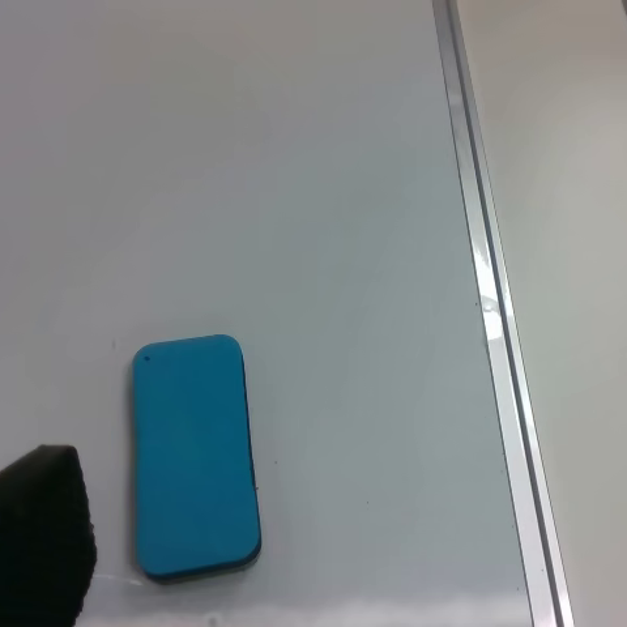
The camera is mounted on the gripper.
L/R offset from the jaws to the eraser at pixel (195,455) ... 9.5 centimetres to the left
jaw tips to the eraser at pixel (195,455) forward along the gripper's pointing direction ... 23.0 centimetres
